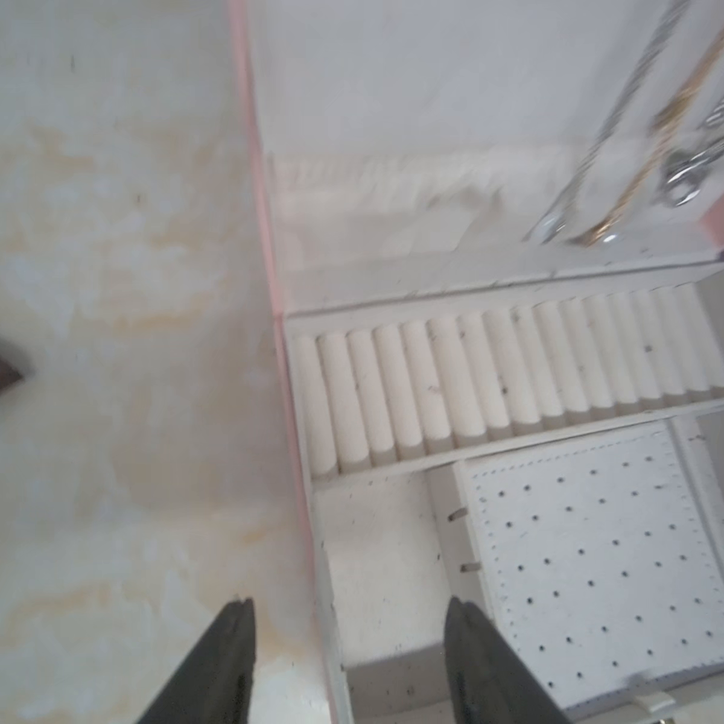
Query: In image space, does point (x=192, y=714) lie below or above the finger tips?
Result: below
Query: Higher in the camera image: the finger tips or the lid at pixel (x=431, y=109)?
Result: the lid at pixel (x=431, y=109)
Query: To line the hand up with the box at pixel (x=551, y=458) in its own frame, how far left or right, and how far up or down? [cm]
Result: 9.5 centimeters to the right, 2.2 centimeters down
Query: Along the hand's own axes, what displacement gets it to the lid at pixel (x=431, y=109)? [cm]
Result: 2.9 centimeters to the right, 10.1 centimeters up, 8.3 centimeters forward
